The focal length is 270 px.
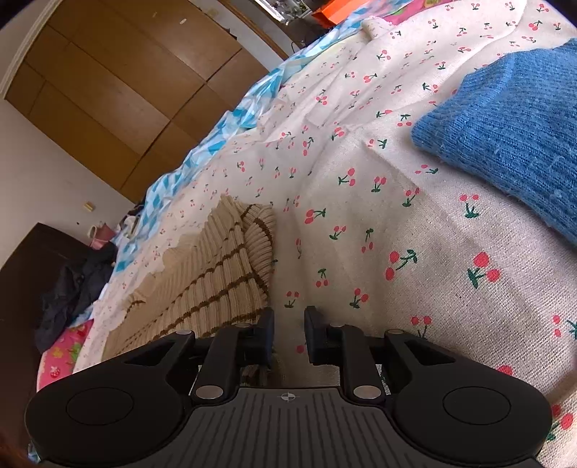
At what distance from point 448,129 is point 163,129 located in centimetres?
231.4

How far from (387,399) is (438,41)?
32.0cm

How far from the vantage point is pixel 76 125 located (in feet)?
5.302

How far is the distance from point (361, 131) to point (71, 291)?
3.438 ft

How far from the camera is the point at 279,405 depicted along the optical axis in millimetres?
53

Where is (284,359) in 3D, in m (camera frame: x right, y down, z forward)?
(-0.003, 0.068, 0.156)

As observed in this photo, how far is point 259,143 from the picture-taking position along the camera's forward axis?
0.324 meters

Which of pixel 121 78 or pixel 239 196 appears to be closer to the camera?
pixel 239 196

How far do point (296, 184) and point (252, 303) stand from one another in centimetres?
11.5

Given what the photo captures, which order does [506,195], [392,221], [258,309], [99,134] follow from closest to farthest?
[506,195] < [392,221] < [258,309] < [99,134]

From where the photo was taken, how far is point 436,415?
0.144 ft

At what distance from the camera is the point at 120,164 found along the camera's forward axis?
1961mm

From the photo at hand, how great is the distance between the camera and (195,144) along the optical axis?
6.730 ft

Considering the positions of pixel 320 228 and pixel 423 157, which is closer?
pixel 423 157

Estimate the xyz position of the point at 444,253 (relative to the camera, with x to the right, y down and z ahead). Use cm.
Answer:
(6.4, 0.2, 9.7)

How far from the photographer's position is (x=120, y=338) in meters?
0.335

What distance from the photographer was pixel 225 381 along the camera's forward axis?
0.060 metres

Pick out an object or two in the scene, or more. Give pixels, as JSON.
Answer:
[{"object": "blue knit", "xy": [512, 129]}]
